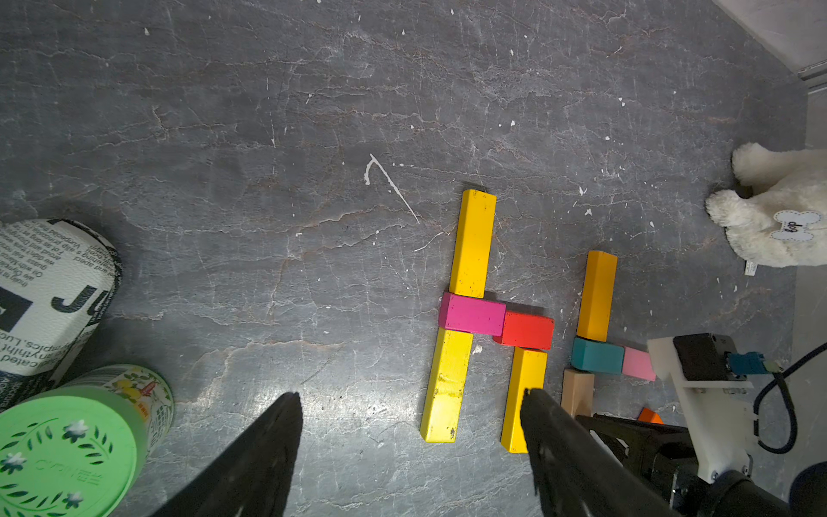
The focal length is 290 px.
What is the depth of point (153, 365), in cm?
19.5
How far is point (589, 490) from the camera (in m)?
0.062
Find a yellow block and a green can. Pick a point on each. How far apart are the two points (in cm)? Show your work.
Yellow block: at (601, 266), depth ≈ 31.7 cm
Green can: at (82, 435), depth ≈ 14.4 cm
Difference in the image plane ≈ 37.9 cm
Depth difference = 31.7 − 14.4 = 17.3 cm
Distance = √(difference in the image plane² + depth difference²) = √(37.9² + 17.3²) = 41.7 cm
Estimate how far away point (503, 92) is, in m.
0.295
